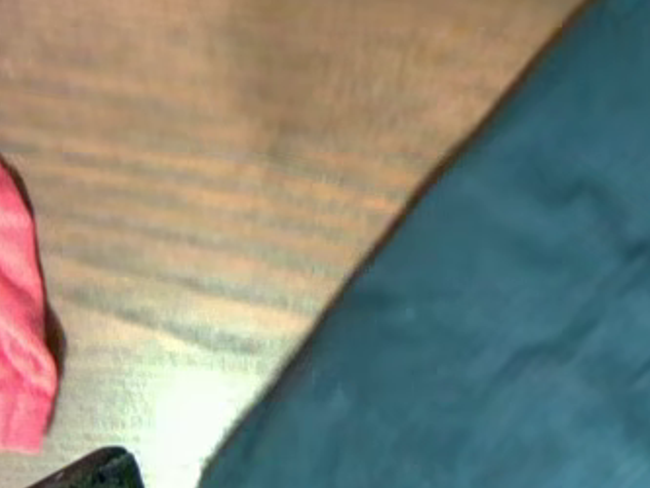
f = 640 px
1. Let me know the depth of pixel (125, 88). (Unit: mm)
It's about 230 mm away.
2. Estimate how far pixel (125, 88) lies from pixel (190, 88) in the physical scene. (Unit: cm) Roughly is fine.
Roughly 2 cm in a straight line.
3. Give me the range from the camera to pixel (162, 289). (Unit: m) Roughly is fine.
Approximately 0.24 m.
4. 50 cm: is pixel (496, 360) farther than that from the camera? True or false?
False
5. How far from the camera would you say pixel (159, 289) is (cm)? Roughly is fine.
24 cm.
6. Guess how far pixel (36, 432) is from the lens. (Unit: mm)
237 mm from the camera.
